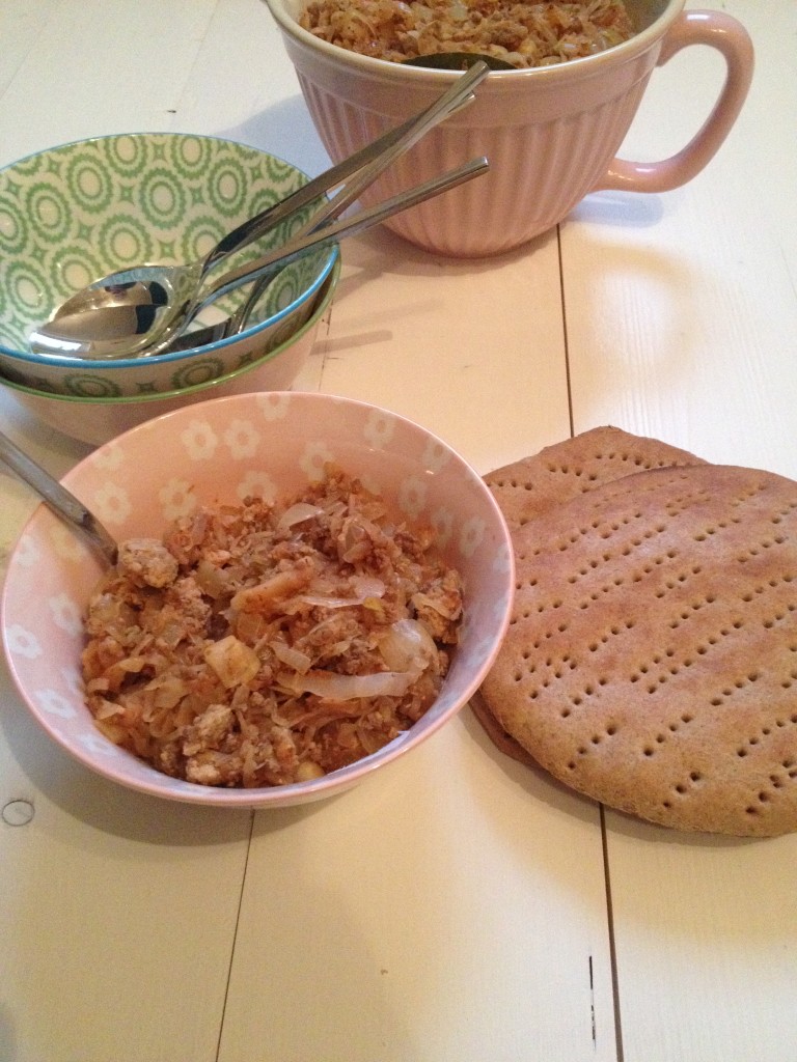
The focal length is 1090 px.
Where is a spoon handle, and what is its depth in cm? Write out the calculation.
Position in the image: (341, 229)
Opposite edges: (192, 310), (486, 162)
Size in the image = √((486 − 192)² + (310 − 162)²) = 329 px
Actual size ≈ 10.5 cm
Depth = focal length × actual size ÷ size in the image = 1090 × 10.5 ÷ 329 = 34.8 cm
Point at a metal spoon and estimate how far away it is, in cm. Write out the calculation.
Position in the image: (179, 286)
Opposite edges: (42, 354), (488, 71)
Size in the image = √((488 − 42)² + (354 − 71)²) = 528 px
Actual size ≈ 18.4 cm
Depth = focal length × actual size ÷ size in the image = 1090 × 18.4 ÷ 528 = 38.0 cm
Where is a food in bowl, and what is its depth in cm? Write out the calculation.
Position in the image: (270, 637)
Opposite edges: (88, 689), (461, 586)
Size in the image = √((461 − 88)² + (689 − 586)²) = 387 px
Actual size ≈ 10.5 cm
Depth = focal length × actual size ÷ size in the image = 1090 × 10.5 ÷ 387 = 29.6 cm
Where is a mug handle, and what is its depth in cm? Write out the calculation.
Position in the image: (715, 121)
Opposite edges: (650, 191), (735, 19)
Size in the image = √((735 − 650)² + (191 − 19)²) = 192 px
Actual size ≈ 7.2 cm
Depth = focal length × actual size ÷ size in the image = 1090 × 7.2 ÷ 192 = 40.9 cm
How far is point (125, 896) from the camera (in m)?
0.286
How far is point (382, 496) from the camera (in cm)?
32.9
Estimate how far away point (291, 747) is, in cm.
27.7
